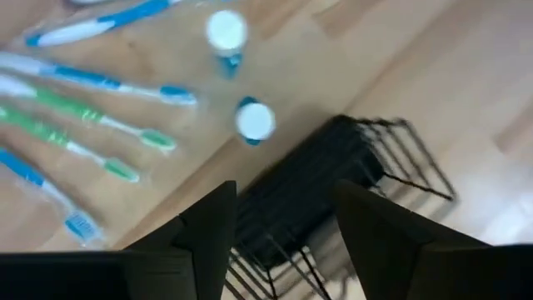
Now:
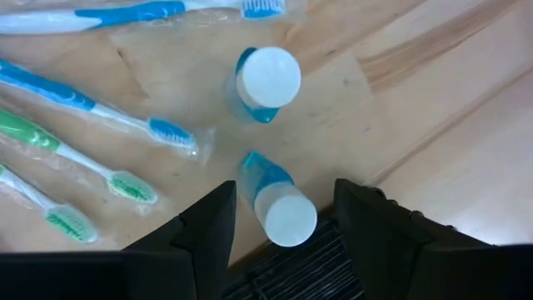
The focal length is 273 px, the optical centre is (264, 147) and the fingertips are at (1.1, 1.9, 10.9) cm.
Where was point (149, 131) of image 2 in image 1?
[161, 97]
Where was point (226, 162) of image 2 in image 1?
[221, 111]
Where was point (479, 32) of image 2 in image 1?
out of view
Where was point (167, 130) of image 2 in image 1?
[174, 94]
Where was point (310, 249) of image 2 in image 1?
[300, 167]
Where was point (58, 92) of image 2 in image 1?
[94, 79]
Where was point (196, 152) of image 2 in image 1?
[197, 106]
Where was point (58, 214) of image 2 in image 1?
[111, 164]
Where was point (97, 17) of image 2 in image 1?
[112, 21]
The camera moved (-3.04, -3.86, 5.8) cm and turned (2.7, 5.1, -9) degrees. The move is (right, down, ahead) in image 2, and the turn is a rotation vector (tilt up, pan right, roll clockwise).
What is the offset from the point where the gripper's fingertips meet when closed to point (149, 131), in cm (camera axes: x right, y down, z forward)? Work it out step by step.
Match in image 1: (161, 97)
Lens distortion: small
Without the rotation = (161, 97) rotated by (-2.7, -5.1, 9) degrees = (142, 91)
Shift in y = 91 - 131 = -40 px
Pixels from centre = 91 - 147 = -56 px
Depth = (focal length × move down - pixels from centre × move ahead) / shift = (273 × (-3.86) - (-56) × 5.8) / (-40) = (-1053.78 - (-324.8)) / (-40) = -728.98 / (-40) = 18.2 cm
Right of the camera = (x - centre x) × depth / focal length = (149 - 264) × 18.2 / 273 = -7.7 cm
Down from the camera = (y - centre y) × depth / focal length = (131 - 147) × 18.2 / 273 = -1.1 cm
From the fingertips = (right, down, depth) - fingertips = (-7.7, -1.1, 18.2) - (1.1, 1.9, 10.9) = (-8.8, -3.0, 7.3) cm
Between the fingers? no
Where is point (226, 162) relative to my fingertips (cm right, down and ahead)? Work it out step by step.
Match in image 1: (221, 111)
Lens distortion: small
Without the rotation = (221, 111) rotated by (-2.7, -5.1, 9) degrees = (201, 115)
Shift in y = 115 - 162 = -47 px
Pixels from centre = 115 - 147 = -32 px
Depth = (focal length × move down - pixels from centre × move ahead) / shift = (273 × (-3.86) - (-32) × 5.8) / (-47) = (-1053.78 - (-185.6)) / (-47) = -868.18 / (-47) = 18.5 cm
Right of the camera = (x - centre x) × depth / focal length = (226 - 264) × 18.5 / 273 = -2.6 cm
Down from the camera = (y - centre y) × depth / focal length = (162 - 147) × 18.5 / 273 = 1.0 cm
From the fingertips = (right, down, depth) - fingertips = (-2.6, 1.0, 18.5) - (1.1, 1.9, 10.9) = (-3.7, -0.9, 7.6) cm
Between the fingers? no
